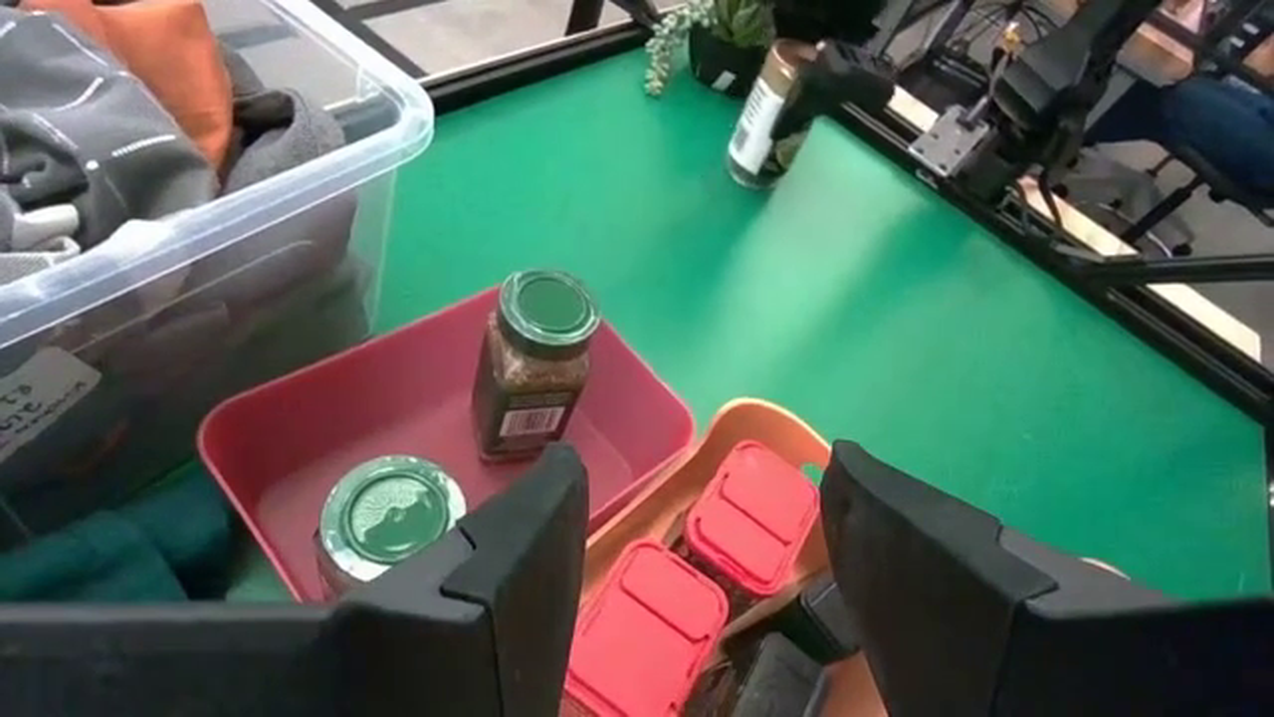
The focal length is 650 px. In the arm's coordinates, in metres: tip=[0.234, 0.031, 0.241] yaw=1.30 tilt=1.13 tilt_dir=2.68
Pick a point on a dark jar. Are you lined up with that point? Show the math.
Dark jar: pixel (542, 325)
Where the gripper would land if it went straight down: below the image
Error right in the image ≈ -0.014 m
Error up in the image ≈ 0.137 m
Image right, in the arm's axes = (cos(yaw), sin(yaw)) = (cos(1.30), sin(1.30)) = (0.267, 0.964)
Image up, in the arm's axes = (-sin(yaw), cos(yaw)) = (-0.964, 0.267)
Move = error right * image right + error up * image up = -0.014 * (0.267, 0.964) + 0.137 * (-0.964, 0.267) = (-0.136, 0.023) m
Target = tip + move = (0.234, 0.031) + (-0.136, 0.023) = (0.098, 0.054) m
Distance to move = sqrt((-0.136)^2 + 0.023^2) = 0.138 m
Lined up (within 0.02 m)? 0.138 >= 0.02, so no
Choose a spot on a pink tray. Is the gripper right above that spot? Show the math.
Pink tray: pixel (373, 405)
Where the gripper would land if it went straight down: below the image
Error right in the image ≈ -0.079 m
Error up in the image ≈ 0.141 m
Image right, in the arm's axes = (cos(yaw), sin(yaw)) = (cos(1.30), sin(1.30)) = (0.267, 0.964)
Image up, in the arm's axes = (-sin(yaw), cos(yaw)) = (-0.964, 0.267)
Move = error right * image right + error up * image up = -0.079 * (0.267, 0.964) + 0.141 * (-0.964, 0.267) = (-0.157, -0.039) m
Target = tip + move = (0.234, 0.031) + (-0.157, -0.039) = (0.077, -0.008) m
Distance to move = sqrt((-0.157)^2 + (-0.039)^2) = 0.162 m
Lined up (within 0.02 m)? 0.162 >= 0.02, so no
